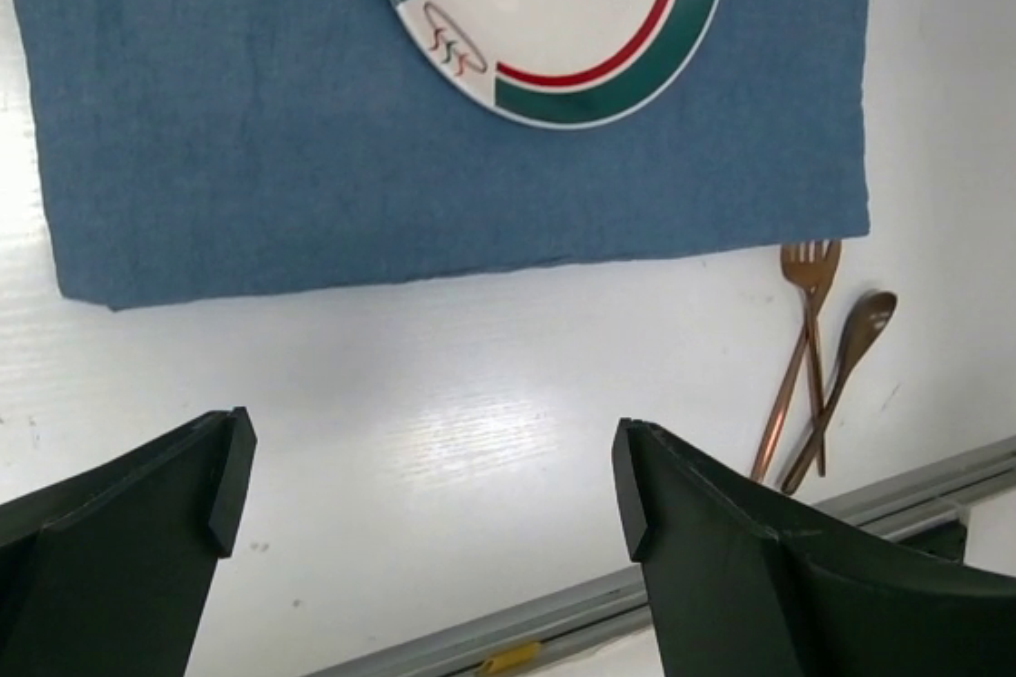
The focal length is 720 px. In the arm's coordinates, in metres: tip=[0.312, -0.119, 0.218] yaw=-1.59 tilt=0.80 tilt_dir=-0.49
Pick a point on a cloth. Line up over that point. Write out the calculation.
Cloth: pixel (249, 133)
Going straight down, the gripper lands at: (257, 310)
Gap right in the picture ≈ -0.002 m
Gap up in the picture ≈ 0.079 m
Picture right, in the arm's axes = (cos(yaw), sin(yaw)) = (cos(-1.59), sin(-1.59)) = (-0.019, -1.000)
Picture up, in the arm's axes = (-sin(yaw), cos(yaw)) = (1.000, -0.019)
Move = gap right × picture right + gap up × picture up = -0.002 × (-0.019, -1.000) + 0.079 × (1.000, -0.019) = (0.079, 0.000) m
Goal = tip + move = (0.312, -0.119) + (0.079, 0.000) = (0.391, -0.119) m
Length of the move = √(0.079² + 0.000²) = 0.079 m
Lined up already (within 0.02 m)? 0.079 ≥ 0.02, so no
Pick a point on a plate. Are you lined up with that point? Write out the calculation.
Plate: pixel (559, 19)
Going straight down, the gripper lands at: (257, 310)
Gap right in the picture ≈ 0.153 m
Gap up in the picture ≈ 0.143 m
Picture right, in the arm's axes = (cos(yaw), sin(yaw)) = (cos(-1.59), sin(-1.59)) = (-0.019, -1.000)
Picture up, in the arm's axes = (-sin(yaw), cos(yaw)) = (1.000, -0.019)
Move = gap right × picture right + gap up × picture up = 0.153 × (-0.019, -1.000) + 0.143 × (1.000, -0.019) = (0.140, -0.156) m
Goal = tip + move = (0.312, -0.119) + (0.140, -0.156) = (0.452, -0.275) m
Length of the move = √(0.140² + (-0.156)²) = 0.210 m
Lined up (within 0.02 m)? 0.210 ≥ 0.02, so no
